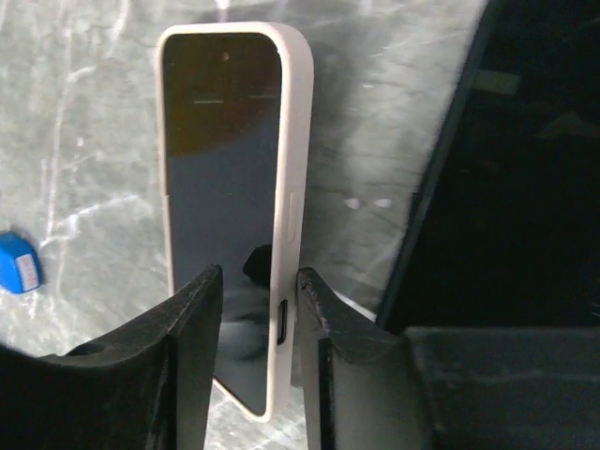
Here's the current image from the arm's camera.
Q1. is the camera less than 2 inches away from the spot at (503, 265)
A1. No.

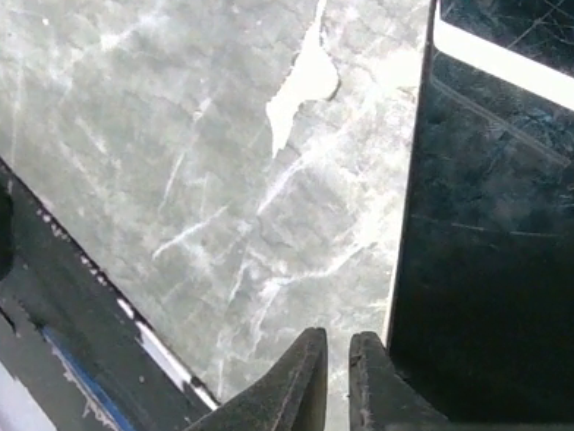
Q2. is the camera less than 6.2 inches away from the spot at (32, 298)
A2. No.

